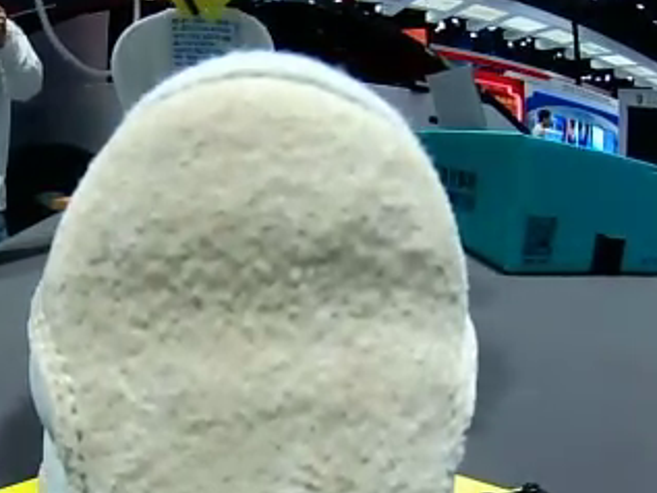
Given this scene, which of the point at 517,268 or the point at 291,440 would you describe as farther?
the point at 517,268

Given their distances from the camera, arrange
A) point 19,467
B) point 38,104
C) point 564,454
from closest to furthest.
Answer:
1. point 19,467
2. point 564,454
3. point 38,104

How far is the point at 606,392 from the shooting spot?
20.8 centimetres

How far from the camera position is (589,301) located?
0.362 metres

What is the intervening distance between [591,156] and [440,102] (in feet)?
1.958

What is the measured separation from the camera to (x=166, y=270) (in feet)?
0.170

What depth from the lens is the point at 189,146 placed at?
53mm

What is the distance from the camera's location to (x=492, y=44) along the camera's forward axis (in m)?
5.448

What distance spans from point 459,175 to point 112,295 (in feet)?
1.684

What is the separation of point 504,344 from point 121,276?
0.264m

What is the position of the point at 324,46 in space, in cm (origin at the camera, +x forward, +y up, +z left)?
(255.4, 125.0, -1.9)

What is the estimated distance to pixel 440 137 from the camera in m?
0.562

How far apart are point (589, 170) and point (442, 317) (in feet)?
1.484

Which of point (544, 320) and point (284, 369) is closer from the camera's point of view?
point (284, 369)

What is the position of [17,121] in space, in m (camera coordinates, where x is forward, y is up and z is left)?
(2.112, 0.850, 1.816)

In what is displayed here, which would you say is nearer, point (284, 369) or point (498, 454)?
point (284, 369)

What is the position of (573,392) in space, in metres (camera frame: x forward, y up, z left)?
(0.210, -0.074, -0.141)

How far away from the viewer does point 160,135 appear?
2.09 inches

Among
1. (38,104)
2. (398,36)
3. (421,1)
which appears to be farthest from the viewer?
(421,1)

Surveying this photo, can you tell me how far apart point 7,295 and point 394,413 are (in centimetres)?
38.1

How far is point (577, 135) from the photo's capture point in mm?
5854

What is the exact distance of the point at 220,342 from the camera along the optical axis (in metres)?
0.052

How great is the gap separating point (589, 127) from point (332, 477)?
24.014 ft
